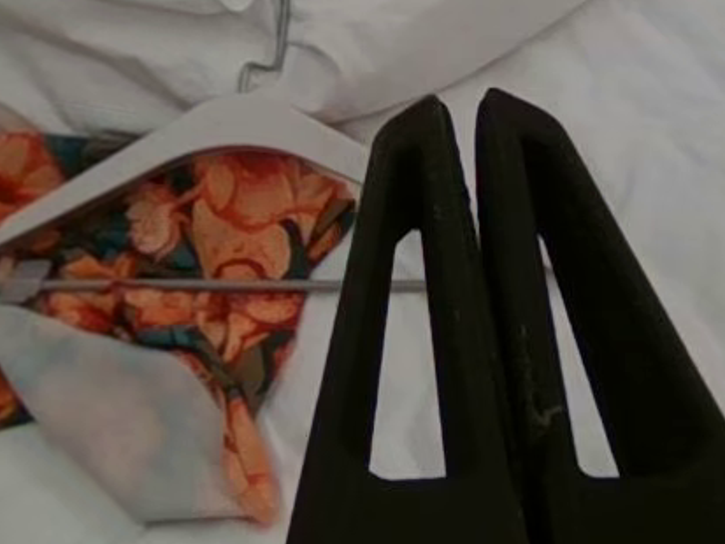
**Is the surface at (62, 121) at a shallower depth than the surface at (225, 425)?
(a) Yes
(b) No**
(b)

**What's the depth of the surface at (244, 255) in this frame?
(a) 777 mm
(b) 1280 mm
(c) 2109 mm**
(a)

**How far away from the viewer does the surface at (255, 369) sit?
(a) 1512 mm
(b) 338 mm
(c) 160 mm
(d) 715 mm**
(d)

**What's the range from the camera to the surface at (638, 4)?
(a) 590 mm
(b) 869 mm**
(b)

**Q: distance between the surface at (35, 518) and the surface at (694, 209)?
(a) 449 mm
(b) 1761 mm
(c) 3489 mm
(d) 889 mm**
(a)

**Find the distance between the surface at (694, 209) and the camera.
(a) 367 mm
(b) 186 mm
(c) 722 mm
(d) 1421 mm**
(c)

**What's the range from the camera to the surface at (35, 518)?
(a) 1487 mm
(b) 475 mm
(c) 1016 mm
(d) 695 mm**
(d)

